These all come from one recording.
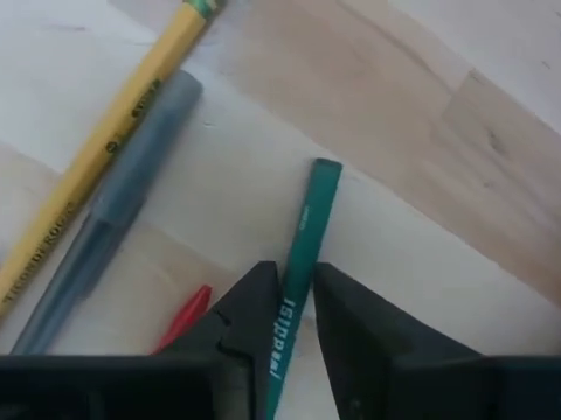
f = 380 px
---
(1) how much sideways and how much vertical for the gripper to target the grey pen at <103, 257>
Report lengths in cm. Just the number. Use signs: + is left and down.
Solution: [4.9, -1.2]
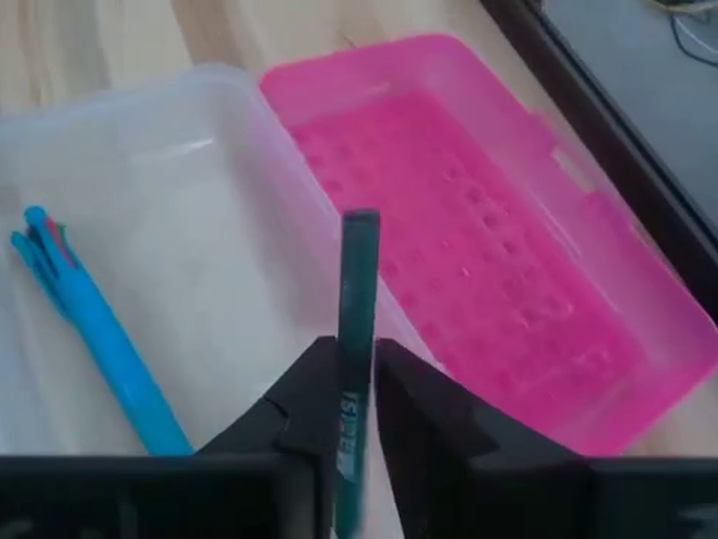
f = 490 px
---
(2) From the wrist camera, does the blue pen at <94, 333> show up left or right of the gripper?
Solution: left
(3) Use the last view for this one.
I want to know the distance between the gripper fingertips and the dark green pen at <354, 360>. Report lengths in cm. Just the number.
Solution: 1.0
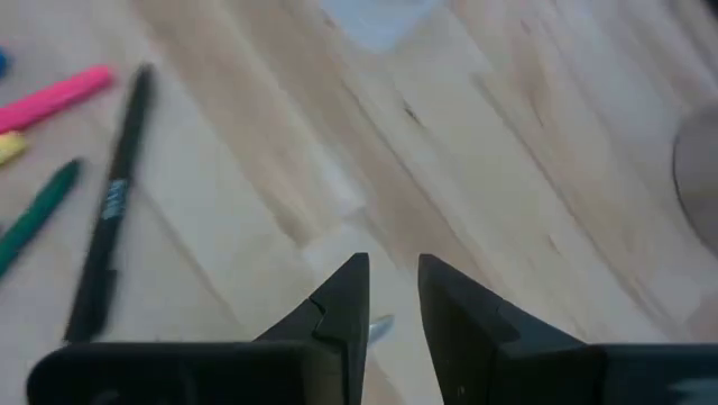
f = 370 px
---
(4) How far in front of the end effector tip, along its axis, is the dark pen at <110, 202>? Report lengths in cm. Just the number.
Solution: 6.0
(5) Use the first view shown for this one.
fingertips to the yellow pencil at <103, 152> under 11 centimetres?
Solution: Yes
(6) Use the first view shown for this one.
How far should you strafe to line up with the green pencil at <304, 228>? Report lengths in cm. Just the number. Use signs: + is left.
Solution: -0.2
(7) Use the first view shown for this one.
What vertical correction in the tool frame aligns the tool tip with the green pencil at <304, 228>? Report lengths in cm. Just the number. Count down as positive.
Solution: -1.6
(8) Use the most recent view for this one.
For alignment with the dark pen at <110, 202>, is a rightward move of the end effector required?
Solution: No
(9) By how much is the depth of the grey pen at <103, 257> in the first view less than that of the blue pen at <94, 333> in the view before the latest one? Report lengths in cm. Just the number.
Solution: 8.1
